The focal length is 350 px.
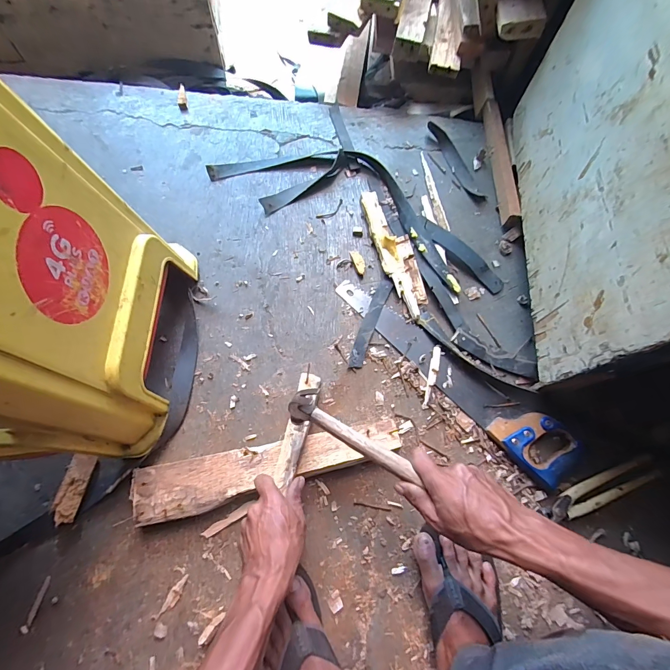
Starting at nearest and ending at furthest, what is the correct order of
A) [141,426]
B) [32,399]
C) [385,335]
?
[32,399] → [141,426] → [385,335]

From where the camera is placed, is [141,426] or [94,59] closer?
[141,426]

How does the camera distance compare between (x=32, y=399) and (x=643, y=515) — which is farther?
(x=643, y=515)

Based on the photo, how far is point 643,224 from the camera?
39.7cm

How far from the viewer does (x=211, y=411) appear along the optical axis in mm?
583

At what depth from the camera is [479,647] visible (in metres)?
0.443

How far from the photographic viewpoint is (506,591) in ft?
1.743

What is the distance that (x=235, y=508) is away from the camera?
54.3 cm

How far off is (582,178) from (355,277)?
374 mm

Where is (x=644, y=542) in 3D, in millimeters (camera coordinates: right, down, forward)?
(955, 641, 1087)

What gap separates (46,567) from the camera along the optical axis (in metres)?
0.504

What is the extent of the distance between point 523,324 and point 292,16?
3.543ft

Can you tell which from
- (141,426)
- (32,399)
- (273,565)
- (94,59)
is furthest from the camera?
(94,59)

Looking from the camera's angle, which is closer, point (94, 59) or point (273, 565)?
point (273, 565)

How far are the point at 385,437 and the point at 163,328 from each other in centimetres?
42.1

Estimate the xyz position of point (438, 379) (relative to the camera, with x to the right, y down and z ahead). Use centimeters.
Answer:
(18.0, 7.8, 61.0)

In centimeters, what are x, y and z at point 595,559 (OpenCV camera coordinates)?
(23.9, 20.5, 32.3)

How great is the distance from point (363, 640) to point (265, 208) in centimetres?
73.5

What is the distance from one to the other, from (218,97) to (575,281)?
0.799 m

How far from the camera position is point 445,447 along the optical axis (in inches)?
23.03

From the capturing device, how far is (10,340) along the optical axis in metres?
0.306

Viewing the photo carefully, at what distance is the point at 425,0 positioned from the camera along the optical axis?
0.753 metres

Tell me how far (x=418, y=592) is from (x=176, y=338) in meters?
0.558
